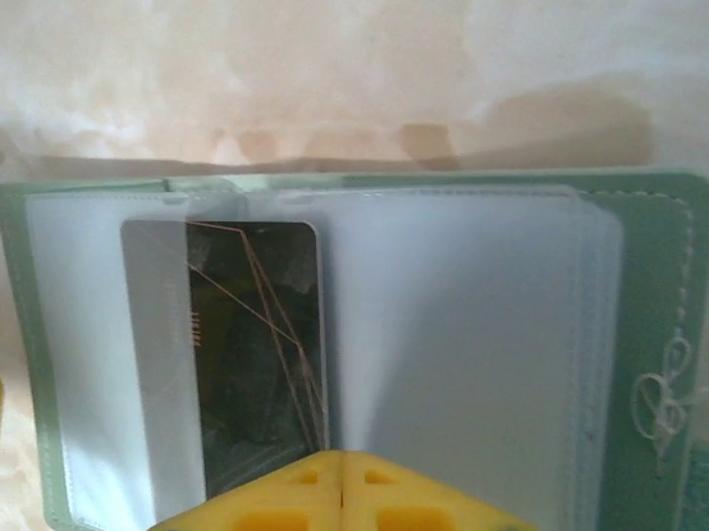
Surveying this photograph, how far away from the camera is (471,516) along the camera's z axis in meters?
0.066

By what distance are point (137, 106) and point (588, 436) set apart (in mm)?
117

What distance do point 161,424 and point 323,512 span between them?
7.2cm

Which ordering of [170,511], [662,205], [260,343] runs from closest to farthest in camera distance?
[662,205], [260,343], [170,511]

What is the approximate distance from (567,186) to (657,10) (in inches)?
1.04

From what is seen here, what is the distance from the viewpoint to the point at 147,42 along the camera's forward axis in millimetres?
115

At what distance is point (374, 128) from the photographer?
0.094m

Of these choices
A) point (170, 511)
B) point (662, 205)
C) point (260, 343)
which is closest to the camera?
point (662, 205)

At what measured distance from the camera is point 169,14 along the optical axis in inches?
4.36

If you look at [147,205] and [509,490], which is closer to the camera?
[509,490]

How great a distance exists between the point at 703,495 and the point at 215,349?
0.303 ft

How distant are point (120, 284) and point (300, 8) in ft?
0.250

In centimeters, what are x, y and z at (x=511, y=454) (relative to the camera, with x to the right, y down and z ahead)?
(2.8, 3.4, 8.9)

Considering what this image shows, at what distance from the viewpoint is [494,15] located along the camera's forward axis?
0.272 feet

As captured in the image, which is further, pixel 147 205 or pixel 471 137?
pixel 147 205

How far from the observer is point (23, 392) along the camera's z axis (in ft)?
0.519

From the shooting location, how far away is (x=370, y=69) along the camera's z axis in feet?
0.305

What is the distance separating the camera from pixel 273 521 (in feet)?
0.230

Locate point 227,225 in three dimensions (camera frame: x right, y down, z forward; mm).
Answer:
(-26, -8, 104)

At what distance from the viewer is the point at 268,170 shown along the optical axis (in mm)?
106

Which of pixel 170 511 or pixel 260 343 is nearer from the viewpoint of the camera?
pixel 260 343

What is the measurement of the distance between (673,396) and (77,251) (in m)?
0.135

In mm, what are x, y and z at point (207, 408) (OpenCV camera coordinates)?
(-33, 33, 112)
